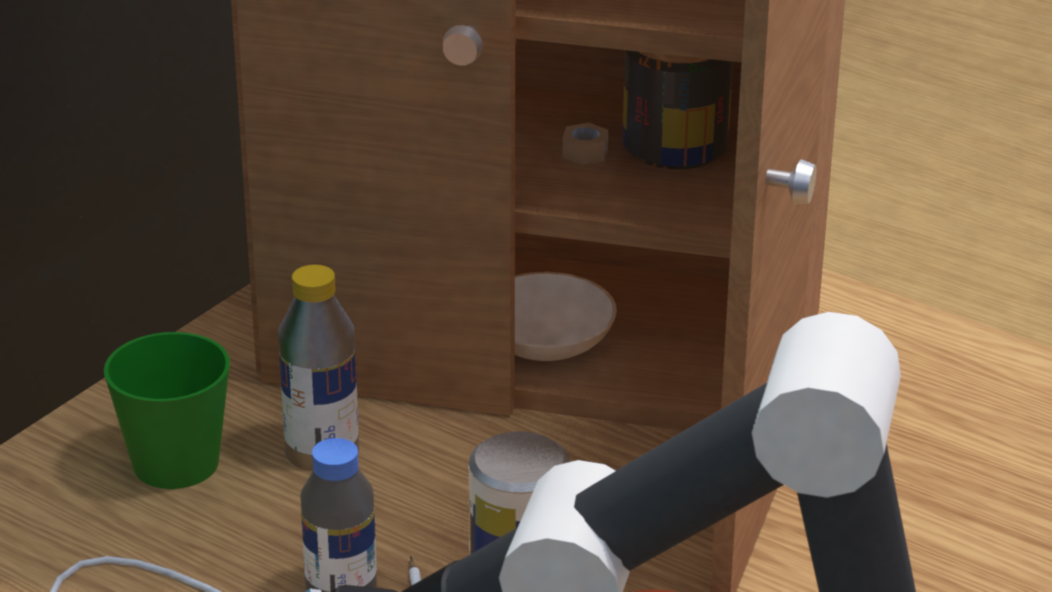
Quick check: how far is the bowl at pixel (559, 315) from the bottle at pixel (338, 520)?
a) 0.6 meters b) 0.4 meters c) 0.9 meters d) 0.2 meters

b

In terms of distance from the camera, by what margin does pixel (514, 389) exceed the bottle at pixel (338, 520)? A rough figure will do.

0.2 meters.

Is the nut at pixel (585, 143) nearer the camera than pixel (244, 275), or is it the reverse?
a) pixel (244, 275) b) the nut at pixel (585, 143)

b

What's the spatial distance between the nut at pixel (585, 143) and pixel (812, 292)?
a) 0.9 meters b) 0.2 meters c) 0.5 meters d) 2.0 meters

b

Which has the larger distance to the camera, pixel (982, 255) or the bowl at pixel (559, 315)?
a) pixel (982, 255) b) the bowl at pixel (559, 315)

a

Give me the depth of pixel (629, 324).
a) 1.9 meters b) 0.4 meters c) 0.9 meters d) 0.2 meters

a

Pixel (100, 399) — depth?
a) 3.5 meters b) 1.8 meters

b

Along the viewing direction, how far away is pixel (812, 292)?
a) 1.0 meters b) 1.8 meters c) 5.5 meters d) 3.1 meters

b

